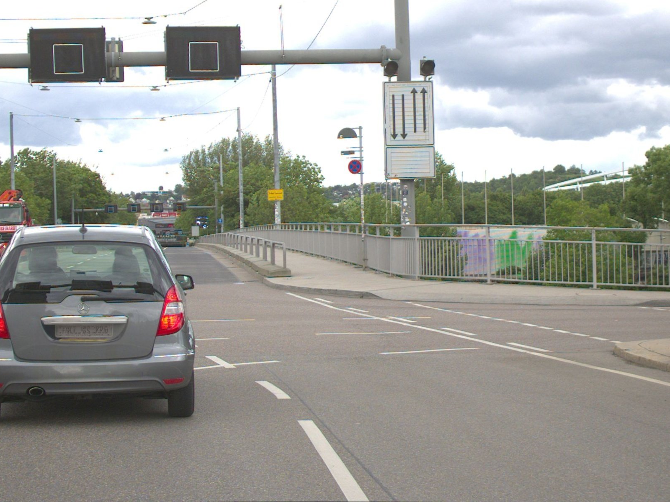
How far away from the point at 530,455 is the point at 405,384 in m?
4.41

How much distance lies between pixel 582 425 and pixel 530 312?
1482 cm

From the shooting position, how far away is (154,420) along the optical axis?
37.5ft

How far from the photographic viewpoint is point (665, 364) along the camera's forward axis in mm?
15529

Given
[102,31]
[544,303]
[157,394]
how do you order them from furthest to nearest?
1. [102,31]
2. [544,303]
3. [157,394]

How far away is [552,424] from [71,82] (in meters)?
26.1

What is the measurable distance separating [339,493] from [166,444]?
217 centimetres

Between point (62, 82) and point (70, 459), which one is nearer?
point (70, 459)

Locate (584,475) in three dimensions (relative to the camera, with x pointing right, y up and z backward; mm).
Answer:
(1547, -1381, -8933)

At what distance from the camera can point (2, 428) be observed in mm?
10871

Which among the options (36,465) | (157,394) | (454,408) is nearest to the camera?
(36,465)

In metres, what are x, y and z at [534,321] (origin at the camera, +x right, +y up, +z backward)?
(3.22, -1.13, -23.28)

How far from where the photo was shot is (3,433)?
10775 mm

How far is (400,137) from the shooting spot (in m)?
35.4

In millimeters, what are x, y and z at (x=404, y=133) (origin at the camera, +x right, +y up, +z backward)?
(1723, 2872, -35389)

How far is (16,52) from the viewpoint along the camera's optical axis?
34.5 metres

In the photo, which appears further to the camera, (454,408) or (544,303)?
(544,303)

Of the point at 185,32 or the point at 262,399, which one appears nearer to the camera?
the point at 262,399

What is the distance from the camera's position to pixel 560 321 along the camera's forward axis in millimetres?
23203

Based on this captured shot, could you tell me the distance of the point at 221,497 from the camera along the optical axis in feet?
27.0

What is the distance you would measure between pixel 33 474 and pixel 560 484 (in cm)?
327

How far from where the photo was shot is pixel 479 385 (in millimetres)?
14054

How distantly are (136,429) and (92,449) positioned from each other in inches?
32.7
